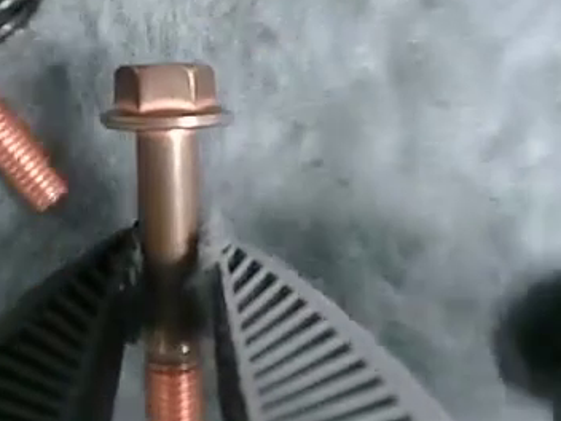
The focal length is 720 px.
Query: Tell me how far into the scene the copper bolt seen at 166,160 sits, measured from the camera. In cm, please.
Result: It's roughly 10.8cm from the lens.
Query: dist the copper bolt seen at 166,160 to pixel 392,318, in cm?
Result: Straight line: 6.1cm.
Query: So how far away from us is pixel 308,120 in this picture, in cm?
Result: 13.9cm from the camera.
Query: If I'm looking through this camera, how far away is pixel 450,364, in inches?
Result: The depth is 5.8in.
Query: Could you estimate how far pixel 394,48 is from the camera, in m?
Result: I'd say 0.139m.
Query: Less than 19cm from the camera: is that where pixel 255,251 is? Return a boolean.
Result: True
